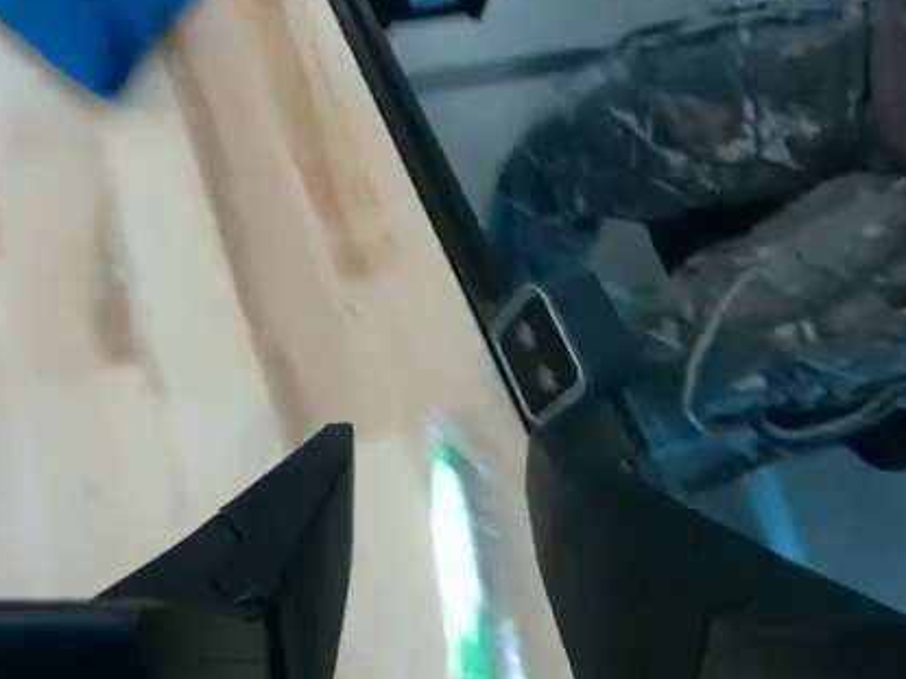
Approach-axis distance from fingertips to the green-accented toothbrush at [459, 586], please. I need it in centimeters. Around 11.6 cm to go.
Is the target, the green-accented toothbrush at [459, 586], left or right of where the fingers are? Hmm, right.
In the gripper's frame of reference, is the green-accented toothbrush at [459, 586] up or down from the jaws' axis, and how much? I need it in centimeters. It's 11.3 cm down in the gripper's frame.
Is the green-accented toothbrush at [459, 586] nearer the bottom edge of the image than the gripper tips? Yes.
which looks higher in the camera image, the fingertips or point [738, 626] The fingertips are higher in the camera image.
